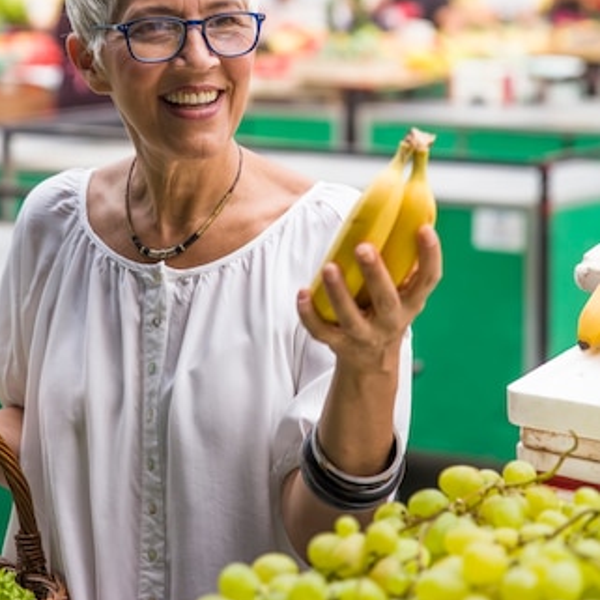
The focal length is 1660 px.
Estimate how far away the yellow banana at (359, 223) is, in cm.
138.9
